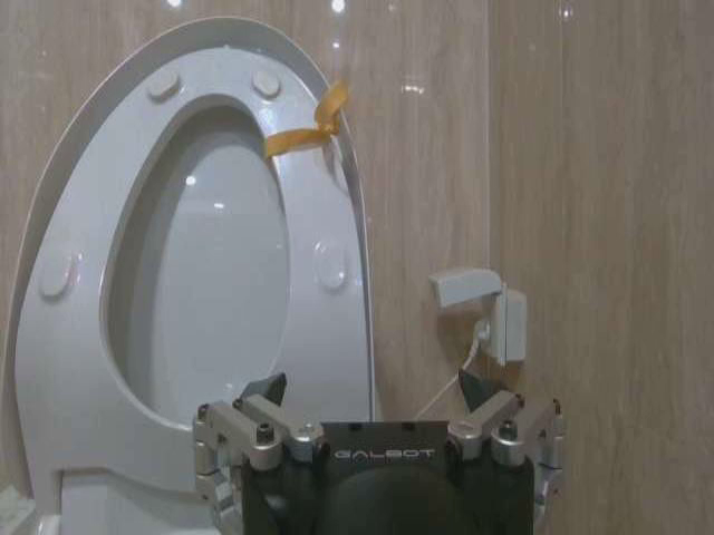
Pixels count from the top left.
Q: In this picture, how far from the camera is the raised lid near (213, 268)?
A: Around 45.8 cm.
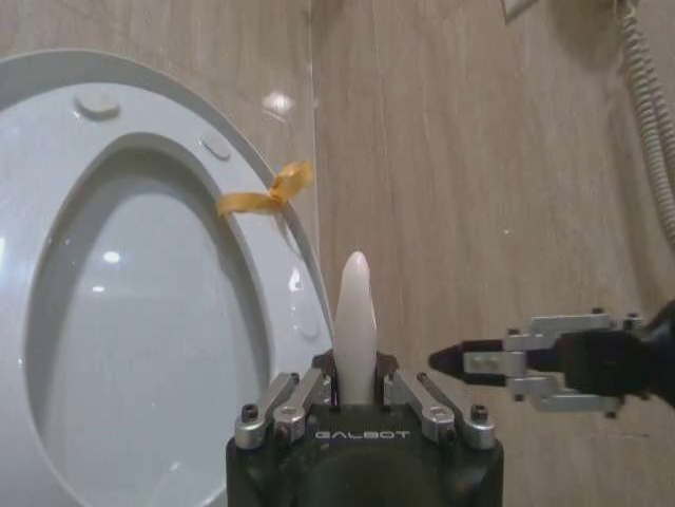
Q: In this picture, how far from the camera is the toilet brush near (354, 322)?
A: Around 17.5 cm.
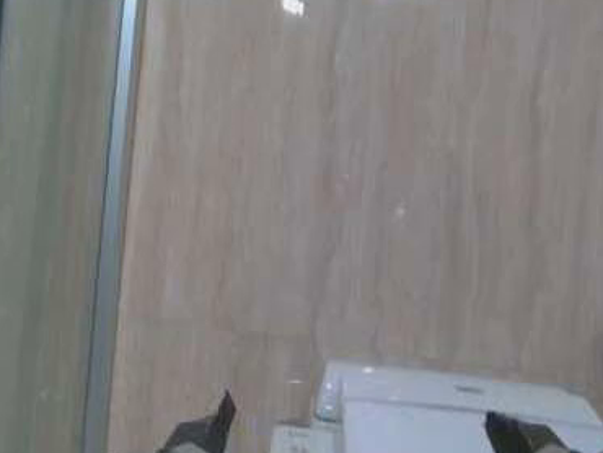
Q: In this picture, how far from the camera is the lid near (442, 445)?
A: Around 59.8 cm.
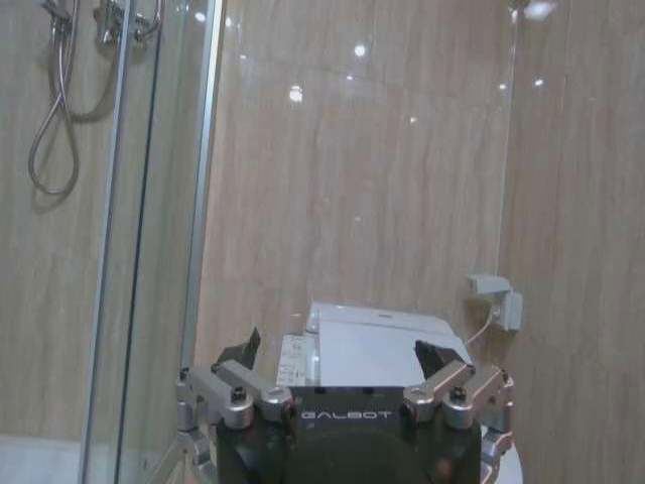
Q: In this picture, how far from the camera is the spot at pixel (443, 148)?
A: Around 115.7 cm.
